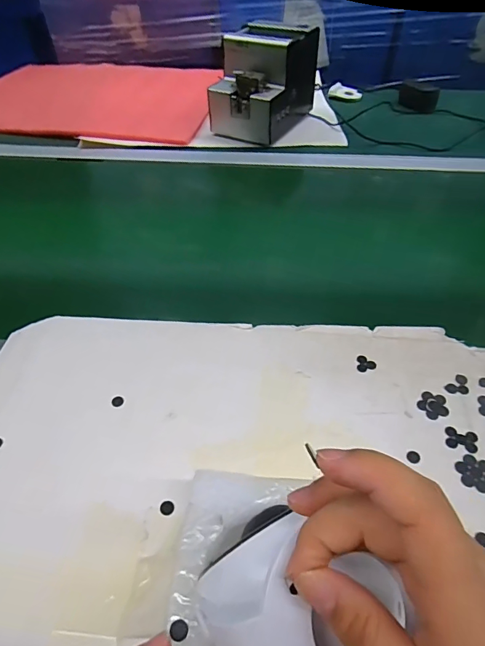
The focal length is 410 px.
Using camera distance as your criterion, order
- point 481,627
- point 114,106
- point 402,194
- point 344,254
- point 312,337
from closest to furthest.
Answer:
point 481,627, point 312,337, point 114,106, point 402,194, point 344,254

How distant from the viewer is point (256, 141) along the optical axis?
72.5cm

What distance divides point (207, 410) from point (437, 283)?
1111 mm

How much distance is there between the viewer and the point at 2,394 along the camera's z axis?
1.231 ft

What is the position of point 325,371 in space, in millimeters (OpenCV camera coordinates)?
(79, 46, 392)

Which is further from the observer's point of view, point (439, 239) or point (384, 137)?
point (439, 239)

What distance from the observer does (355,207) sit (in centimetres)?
118.6

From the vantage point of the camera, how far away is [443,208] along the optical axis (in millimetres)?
1140

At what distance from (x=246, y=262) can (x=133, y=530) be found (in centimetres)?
109.0

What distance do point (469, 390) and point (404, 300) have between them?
955 millimetres

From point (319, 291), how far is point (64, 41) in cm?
94.2

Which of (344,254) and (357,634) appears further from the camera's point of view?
(344,254)

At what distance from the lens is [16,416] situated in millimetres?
363

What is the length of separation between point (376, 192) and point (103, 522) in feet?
3.581

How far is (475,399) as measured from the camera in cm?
37.1

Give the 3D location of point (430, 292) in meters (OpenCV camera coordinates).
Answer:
(0.579, -0.094, 1.274)

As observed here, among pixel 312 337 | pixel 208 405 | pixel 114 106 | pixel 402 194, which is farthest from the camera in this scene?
pixel 402 194

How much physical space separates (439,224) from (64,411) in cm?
112.8

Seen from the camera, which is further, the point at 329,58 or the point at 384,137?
the point at 329,58

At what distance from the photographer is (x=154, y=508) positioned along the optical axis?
0.310 metres

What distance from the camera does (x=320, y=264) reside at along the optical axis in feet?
4.242

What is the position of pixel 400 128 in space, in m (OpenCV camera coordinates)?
(0.283, -0.347, 0.739)

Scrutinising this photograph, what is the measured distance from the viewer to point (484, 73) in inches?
39.07
